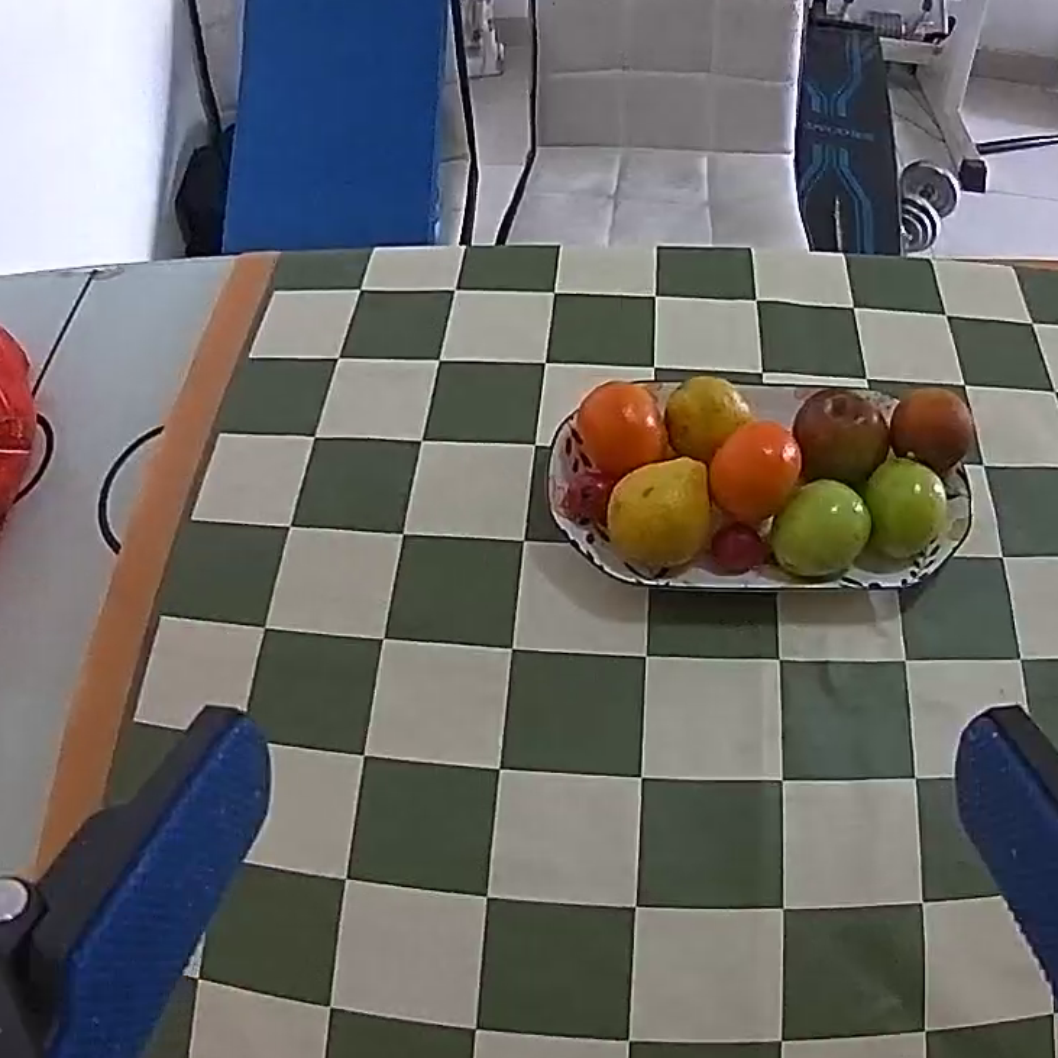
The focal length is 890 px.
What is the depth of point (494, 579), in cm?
54.9
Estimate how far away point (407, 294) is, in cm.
69.6
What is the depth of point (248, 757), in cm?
10.8
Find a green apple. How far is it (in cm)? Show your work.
Pixel: (908, 498)
Endpoints: (898, 457), (915, 554)
Apparent span = √((915 - 898)² + (554 - 457)²) = 98 px
Actual span ≈ 6.0 cm
Depth = focal length × actual span / apparent span = 890 × 6.0 / 98 = 54.5 cm
